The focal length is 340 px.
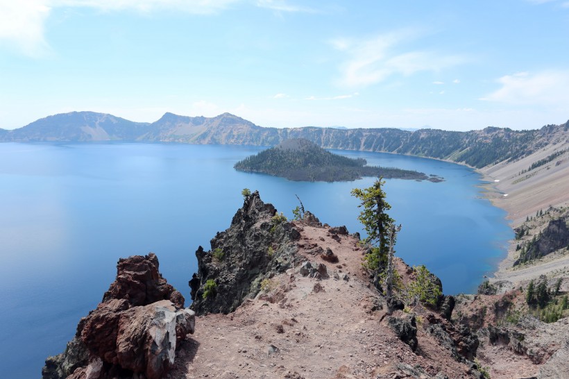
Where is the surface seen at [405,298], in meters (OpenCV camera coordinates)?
(11.55, 10.36, 32.09)

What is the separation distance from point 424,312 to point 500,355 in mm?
12347

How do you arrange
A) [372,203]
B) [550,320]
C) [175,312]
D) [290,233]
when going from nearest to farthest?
[175,312] → [372,203] → [290,233] → [550,320]

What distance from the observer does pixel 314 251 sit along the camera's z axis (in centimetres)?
4216

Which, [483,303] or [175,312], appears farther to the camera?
[483,303]

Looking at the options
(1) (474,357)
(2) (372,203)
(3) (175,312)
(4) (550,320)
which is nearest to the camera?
(3) (175,312)

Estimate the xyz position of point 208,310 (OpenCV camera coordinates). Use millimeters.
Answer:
(-11221, 17881, 49688)

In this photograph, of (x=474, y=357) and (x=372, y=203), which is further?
(x=372, y=203)

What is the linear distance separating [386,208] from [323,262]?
9.76m

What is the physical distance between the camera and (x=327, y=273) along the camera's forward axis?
120 ft

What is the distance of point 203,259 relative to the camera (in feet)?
198

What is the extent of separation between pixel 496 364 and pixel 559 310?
44648mm

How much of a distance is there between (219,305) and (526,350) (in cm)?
3730

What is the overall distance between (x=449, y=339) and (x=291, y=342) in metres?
14.2

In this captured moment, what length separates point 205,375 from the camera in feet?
61.9

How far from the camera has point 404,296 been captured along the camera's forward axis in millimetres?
34125

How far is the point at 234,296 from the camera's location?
4734 cm

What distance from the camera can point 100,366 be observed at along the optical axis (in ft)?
63.5

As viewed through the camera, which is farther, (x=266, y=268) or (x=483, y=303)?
(x=483, y=303)

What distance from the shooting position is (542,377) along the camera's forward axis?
2881cm

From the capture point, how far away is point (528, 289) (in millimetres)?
75688

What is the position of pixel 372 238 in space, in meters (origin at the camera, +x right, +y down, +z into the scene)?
(10.31, 5.75, 39.53)

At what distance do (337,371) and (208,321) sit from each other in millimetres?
10852
